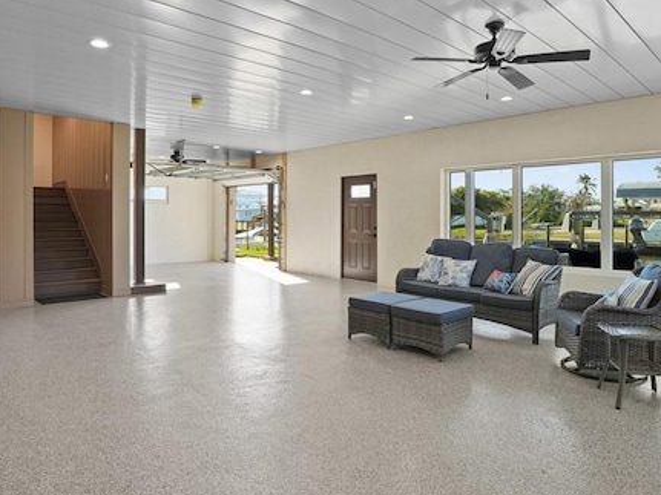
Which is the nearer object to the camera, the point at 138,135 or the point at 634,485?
the point at 634,485

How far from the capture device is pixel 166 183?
12711mm

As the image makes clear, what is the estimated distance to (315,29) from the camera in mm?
3712

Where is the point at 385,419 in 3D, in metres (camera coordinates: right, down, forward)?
(0.35, 1.07, 3.15)

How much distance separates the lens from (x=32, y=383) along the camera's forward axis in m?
3.80

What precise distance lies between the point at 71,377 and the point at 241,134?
5.38 m

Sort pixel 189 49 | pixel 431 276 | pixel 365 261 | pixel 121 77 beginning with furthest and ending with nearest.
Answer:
1. pixel 365 261
2. pixel 431 276
3. pixel 121 77
4. pixel 189 49

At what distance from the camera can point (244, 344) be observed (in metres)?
4.93

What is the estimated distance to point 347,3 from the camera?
3255 millimetres

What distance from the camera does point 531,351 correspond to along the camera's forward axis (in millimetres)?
4644

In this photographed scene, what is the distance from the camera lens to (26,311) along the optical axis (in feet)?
21.4

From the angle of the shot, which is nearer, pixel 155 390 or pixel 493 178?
pixel 155 390

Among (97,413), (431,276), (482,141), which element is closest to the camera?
(97,413)

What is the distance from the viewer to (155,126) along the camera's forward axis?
7.74 m

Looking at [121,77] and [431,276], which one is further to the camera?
[431,276]

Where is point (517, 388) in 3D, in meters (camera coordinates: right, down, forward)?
(1.39, 1.04, 3.69)

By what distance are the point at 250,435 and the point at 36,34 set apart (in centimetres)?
349

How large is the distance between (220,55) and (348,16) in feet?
4.67

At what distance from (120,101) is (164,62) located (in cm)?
190

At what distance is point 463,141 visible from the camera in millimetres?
7466

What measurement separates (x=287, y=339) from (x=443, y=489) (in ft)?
9.44

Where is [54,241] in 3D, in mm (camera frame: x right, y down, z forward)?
(-4635, -121, 8364)

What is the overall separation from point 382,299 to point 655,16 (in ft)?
10.6
